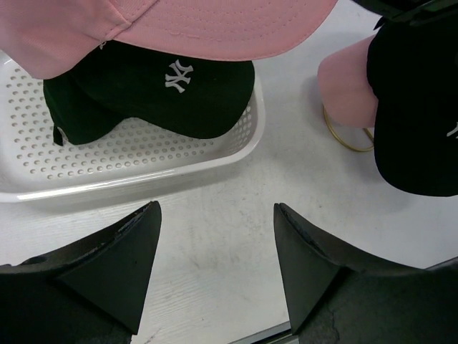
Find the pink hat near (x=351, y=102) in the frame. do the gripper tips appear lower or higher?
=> lower
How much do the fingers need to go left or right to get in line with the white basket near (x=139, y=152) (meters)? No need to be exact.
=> 0.12 to the left
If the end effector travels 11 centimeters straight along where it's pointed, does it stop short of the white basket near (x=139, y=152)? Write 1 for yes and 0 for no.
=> 1
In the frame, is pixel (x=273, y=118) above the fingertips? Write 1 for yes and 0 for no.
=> 1
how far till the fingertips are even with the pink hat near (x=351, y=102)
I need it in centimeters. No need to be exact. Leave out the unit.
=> 27
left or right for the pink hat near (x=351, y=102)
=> right
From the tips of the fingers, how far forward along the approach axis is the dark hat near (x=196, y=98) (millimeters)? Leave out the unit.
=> 203
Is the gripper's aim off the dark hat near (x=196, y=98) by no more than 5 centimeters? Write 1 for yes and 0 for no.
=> 0
